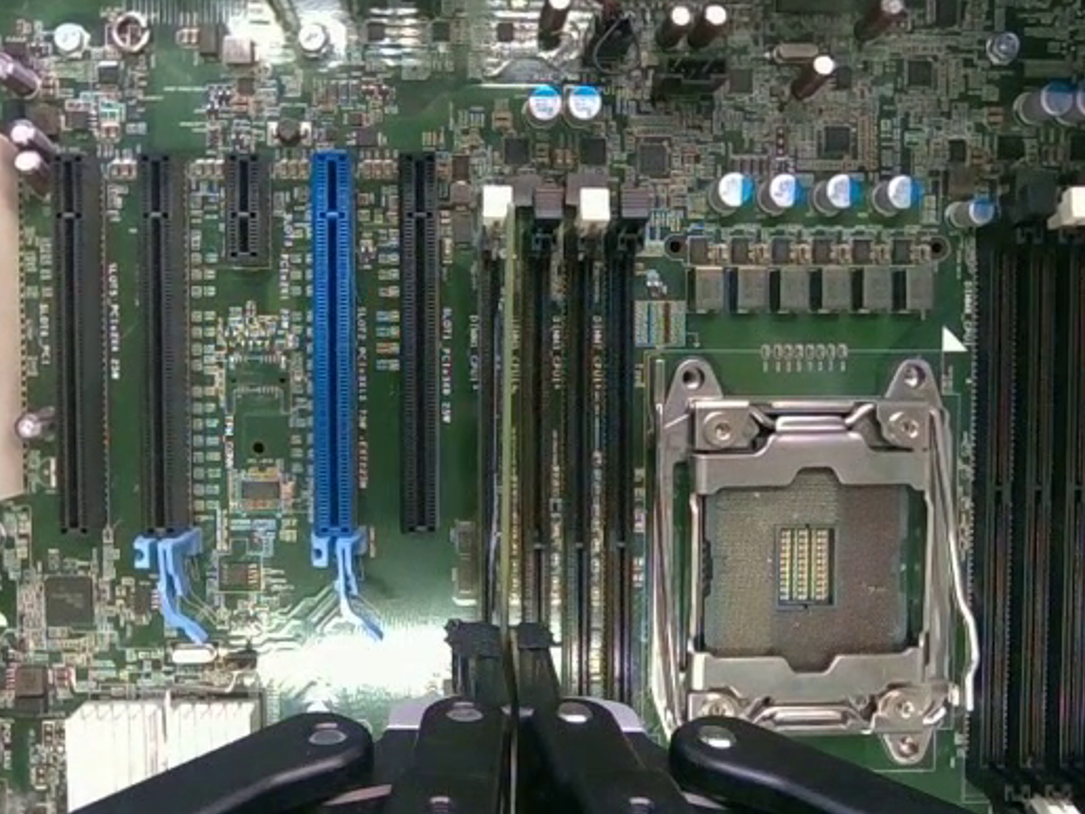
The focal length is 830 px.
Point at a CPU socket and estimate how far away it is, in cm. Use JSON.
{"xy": [808, 568], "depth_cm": 20.6}
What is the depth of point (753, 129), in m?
0.205
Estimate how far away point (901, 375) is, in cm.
20.7
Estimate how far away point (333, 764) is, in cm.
9.4
